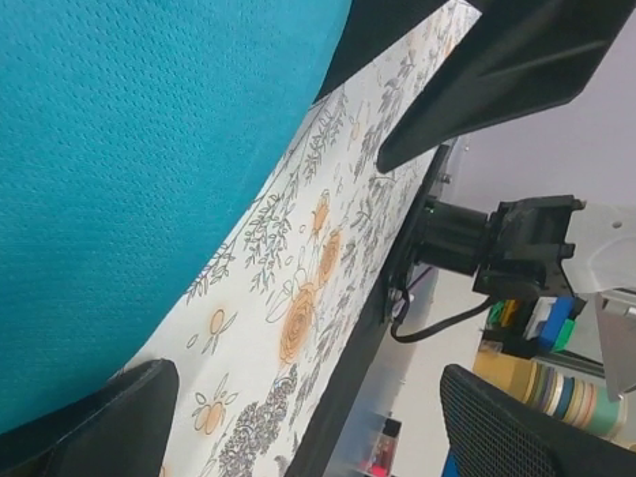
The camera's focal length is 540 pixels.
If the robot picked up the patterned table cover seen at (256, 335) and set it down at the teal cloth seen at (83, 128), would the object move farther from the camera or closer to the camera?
closer
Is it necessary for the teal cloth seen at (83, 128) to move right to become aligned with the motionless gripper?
yes
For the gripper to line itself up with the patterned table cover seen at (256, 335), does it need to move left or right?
left
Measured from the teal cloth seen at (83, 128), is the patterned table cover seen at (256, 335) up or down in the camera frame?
down
